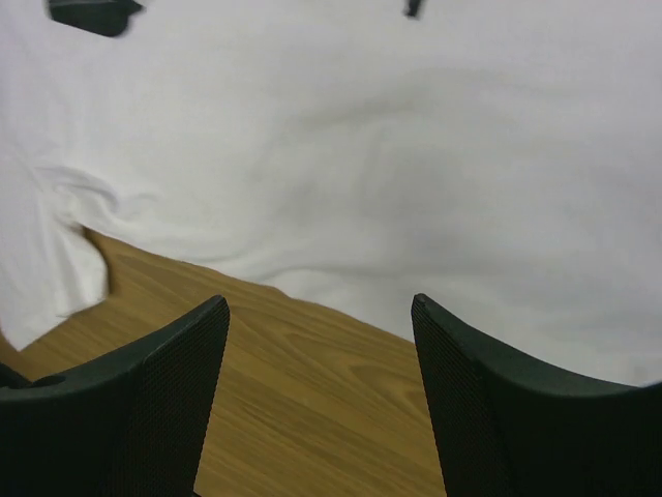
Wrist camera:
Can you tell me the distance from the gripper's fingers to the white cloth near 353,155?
approx 9.0 centimeters
